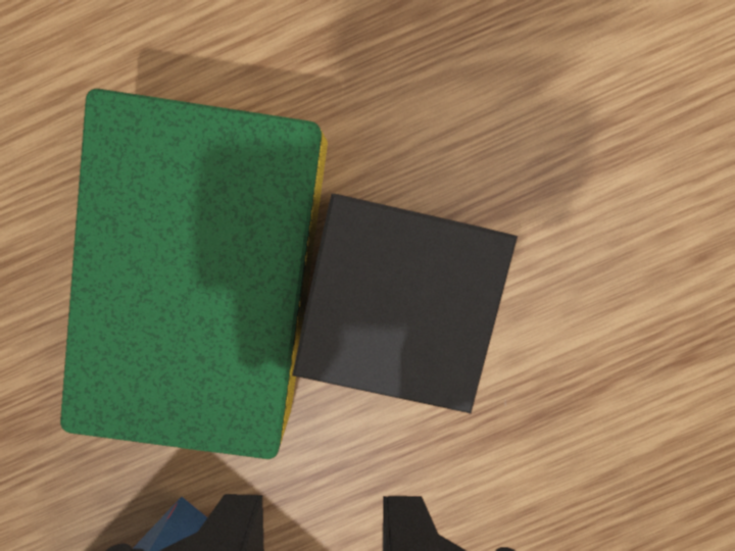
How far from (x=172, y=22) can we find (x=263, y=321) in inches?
4.36

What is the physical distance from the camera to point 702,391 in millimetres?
218

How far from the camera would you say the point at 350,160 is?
204 millimetres

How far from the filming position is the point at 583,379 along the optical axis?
8.54 inches

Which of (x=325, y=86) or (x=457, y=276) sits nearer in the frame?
(x=457, y=276)

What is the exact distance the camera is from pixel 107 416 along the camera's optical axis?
178mm

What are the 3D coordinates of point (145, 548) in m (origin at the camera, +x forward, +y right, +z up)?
(0.197, -0.077, -0.095)

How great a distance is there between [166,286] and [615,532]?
0.643ft

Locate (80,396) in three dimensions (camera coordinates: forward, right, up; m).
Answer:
(0.177, -0.090, -0.038)

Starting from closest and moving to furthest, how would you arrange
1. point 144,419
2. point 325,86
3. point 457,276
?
point 457,276, point 144,419, point 325,86

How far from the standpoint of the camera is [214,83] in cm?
20.0

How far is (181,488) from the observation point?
0.221 meters

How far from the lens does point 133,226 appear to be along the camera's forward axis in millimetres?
170

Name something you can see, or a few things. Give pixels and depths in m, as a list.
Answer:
- cube (402, 303): 0.158 m
- sponge (189, 272): 0.172 m

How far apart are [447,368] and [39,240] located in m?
0.155

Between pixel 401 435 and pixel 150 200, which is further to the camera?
pixel 401 435

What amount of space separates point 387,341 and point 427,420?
0.237 ft

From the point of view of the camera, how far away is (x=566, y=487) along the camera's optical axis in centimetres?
22.3
